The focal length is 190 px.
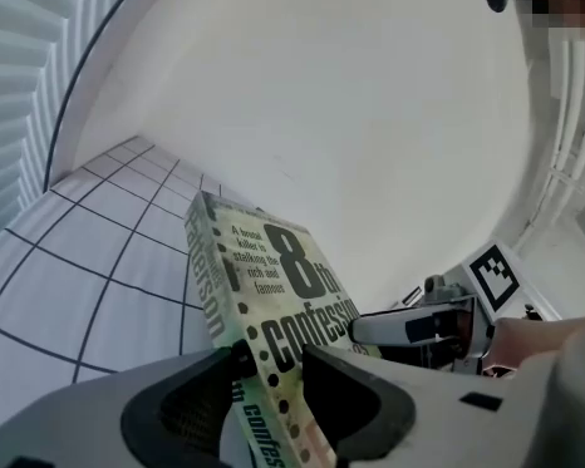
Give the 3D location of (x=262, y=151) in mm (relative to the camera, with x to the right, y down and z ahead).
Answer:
(-70, -212, 465)

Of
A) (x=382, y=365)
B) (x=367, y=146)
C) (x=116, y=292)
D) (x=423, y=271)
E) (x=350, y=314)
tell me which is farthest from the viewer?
(x=423, y=271)

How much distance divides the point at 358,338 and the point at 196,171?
1.477 feet

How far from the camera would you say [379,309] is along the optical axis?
1.441m

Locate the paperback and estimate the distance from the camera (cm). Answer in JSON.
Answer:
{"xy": [280, 276], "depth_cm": 14.3}

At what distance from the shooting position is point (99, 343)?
67mm

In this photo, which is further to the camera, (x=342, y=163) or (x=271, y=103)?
(x=342, y=163)

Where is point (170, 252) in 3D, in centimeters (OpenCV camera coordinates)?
(-12.8, 1.8, 17.3)

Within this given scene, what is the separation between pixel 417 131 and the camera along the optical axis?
580 millimetres

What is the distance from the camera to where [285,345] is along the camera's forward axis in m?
0.100

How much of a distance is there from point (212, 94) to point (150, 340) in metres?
0.462

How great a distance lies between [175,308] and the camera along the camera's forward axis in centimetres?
13.2

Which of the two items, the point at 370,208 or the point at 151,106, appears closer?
the point at 151,106

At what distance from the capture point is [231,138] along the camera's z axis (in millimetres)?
418

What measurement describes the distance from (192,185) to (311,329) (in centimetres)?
33.7

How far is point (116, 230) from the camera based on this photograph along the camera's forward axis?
13.5cm

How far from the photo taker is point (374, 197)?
684 mm

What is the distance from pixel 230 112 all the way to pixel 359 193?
0.473 m
